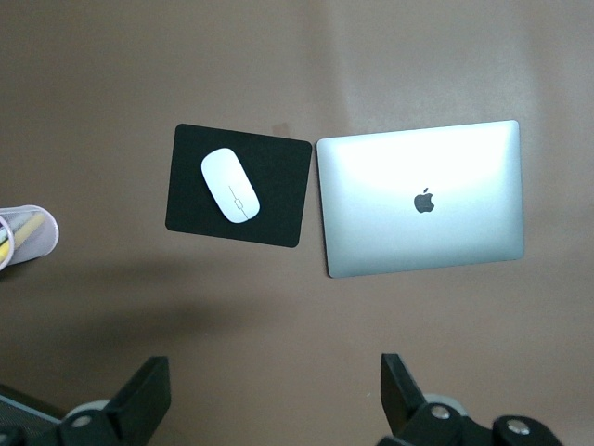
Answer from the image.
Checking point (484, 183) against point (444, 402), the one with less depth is point (444, 402).
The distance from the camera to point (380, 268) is 55 centimetres.
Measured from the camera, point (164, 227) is 55 centimetres away.
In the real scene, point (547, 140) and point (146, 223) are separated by 62 centimetres, point to point.
